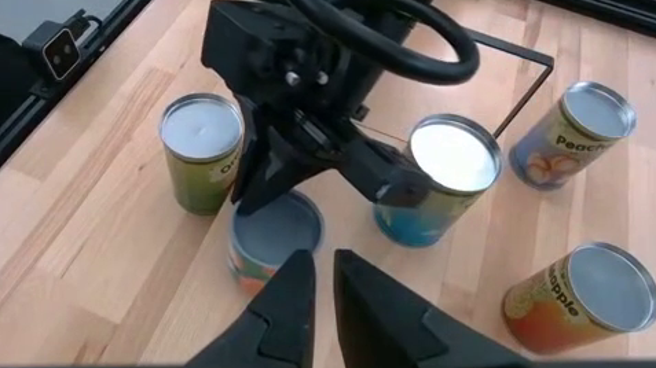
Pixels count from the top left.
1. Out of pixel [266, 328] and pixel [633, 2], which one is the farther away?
Pixel [633, 2].
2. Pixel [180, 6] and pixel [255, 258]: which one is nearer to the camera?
Pixel [255, 258].
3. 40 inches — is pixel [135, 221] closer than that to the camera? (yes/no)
Yes.
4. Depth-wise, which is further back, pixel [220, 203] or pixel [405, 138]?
Pixel [405, 138].
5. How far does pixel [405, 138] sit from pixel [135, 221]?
11.8 inches.
